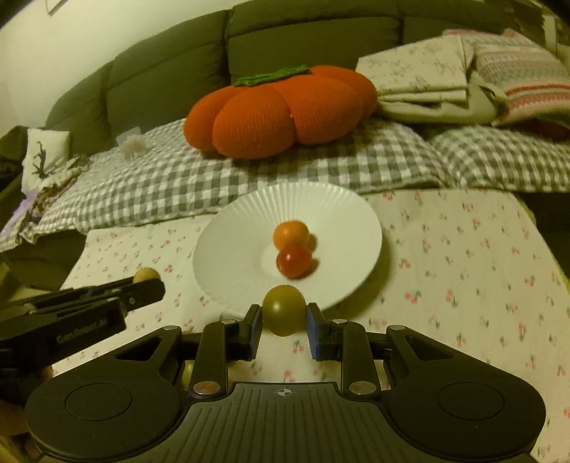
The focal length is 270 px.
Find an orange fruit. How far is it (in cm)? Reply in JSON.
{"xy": [290, 232], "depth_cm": 29.4}
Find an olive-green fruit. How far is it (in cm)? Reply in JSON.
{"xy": [283, 309], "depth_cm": 12.9}
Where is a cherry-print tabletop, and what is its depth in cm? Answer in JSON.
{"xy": [464, 257], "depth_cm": 25.7}
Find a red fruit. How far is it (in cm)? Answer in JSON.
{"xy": [293, 260], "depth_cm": 27.0}
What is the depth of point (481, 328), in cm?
19.4
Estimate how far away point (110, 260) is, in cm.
39.6
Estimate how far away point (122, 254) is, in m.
0.398
